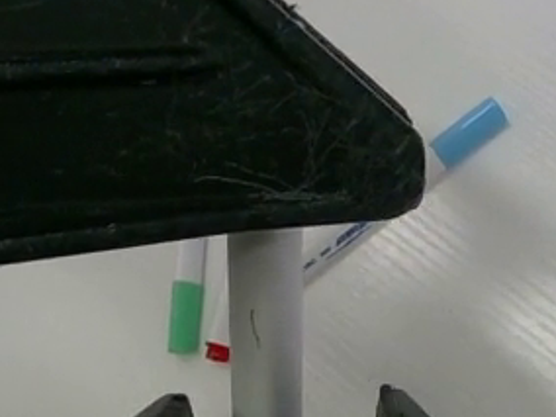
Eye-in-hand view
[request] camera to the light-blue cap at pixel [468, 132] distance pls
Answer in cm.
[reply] 30
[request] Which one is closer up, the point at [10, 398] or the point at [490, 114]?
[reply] point at [490, 114]
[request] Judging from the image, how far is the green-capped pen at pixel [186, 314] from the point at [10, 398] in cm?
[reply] 10
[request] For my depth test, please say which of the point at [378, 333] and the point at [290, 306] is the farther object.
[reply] point at [378, 333]
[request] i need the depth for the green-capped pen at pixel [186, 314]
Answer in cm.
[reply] 33
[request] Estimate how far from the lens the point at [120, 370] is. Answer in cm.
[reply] 34
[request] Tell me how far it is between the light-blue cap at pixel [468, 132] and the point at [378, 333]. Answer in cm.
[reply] 9
